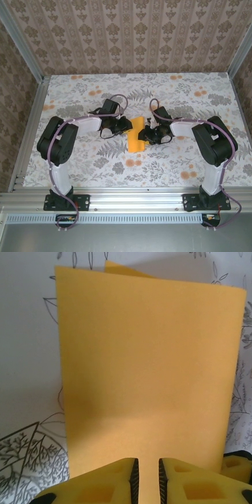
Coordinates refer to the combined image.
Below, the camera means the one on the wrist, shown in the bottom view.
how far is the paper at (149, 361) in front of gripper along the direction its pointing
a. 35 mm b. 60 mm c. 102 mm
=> a.
